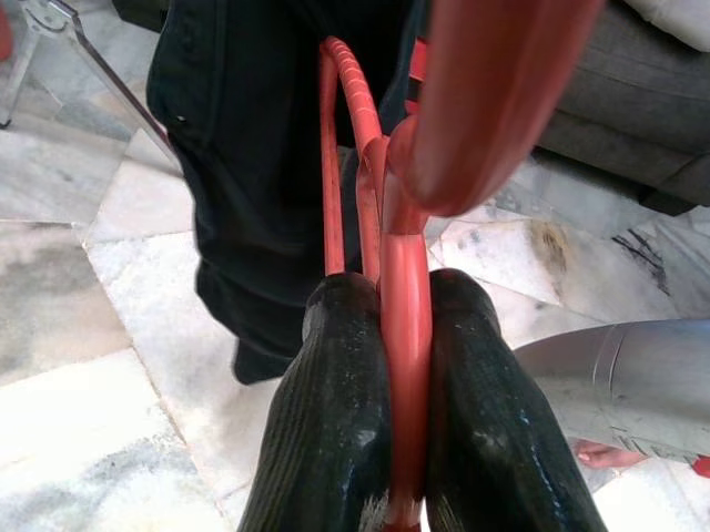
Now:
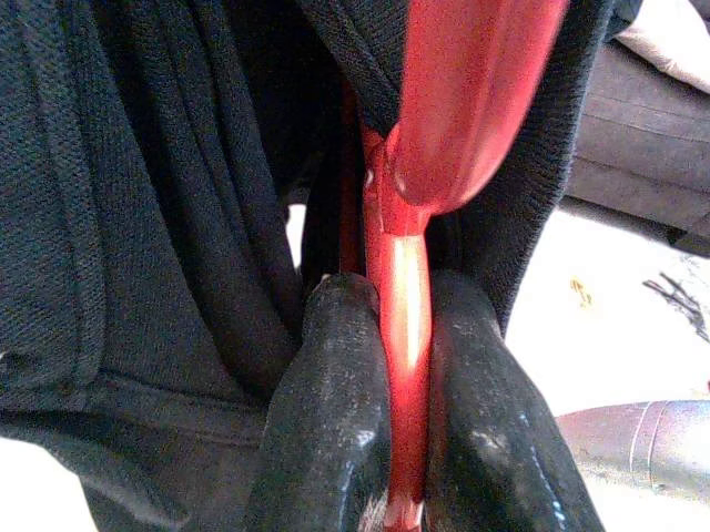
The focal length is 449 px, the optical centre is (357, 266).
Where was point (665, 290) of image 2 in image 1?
[632, 246]
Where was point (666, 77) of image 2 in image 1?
[650, 26]
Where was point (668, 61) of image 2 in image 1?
[653, 9]
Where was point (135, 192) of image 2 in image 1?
moved
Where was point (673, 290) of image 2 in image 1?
[640, 246]
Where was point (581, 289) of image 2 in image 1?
[554, 243]
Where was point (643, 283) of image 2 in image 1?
[612, 238]
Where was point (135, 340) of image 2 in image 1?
moved
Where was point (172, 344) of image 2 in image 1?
moved
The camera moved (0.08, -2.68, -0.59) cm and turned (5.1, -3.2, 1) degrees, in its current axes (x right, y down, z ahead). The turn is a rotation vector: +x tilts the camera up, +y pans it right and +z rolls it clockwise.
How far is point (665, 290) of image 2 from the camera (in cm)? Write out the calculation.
Same point in image 1: (632, 246)
Lens distortion: small
With the camera's turn undone = (632, 246) rotated by (-5.1, 3.2, -1) degrees = (668, 281)
Disparity in y = 281 - 290 = -9 px, too small to triangulate
Estimated depth ≈ 112.5 cm
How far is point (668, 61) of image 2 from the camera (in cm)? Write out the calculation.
Same point in image 1: (653, 9)
Lens distortion: small
With the camera's turn undone = (653, 9) rotated by (-5.1, 3.2, -1) degrees = (671, 46)
Disparity in y = 46 - 61 = -15 px
Pixels from centre = 46 - 266 = -220 px
Depth = (focal length * move down - pixels from centre * move ahead) / disparity = (449 * (-2.68) - (-220) * (-0.59)) / (-15) = (-1203.32 - 129.8) / (-15) = -1333.12 / (-15) = 88.9 cm
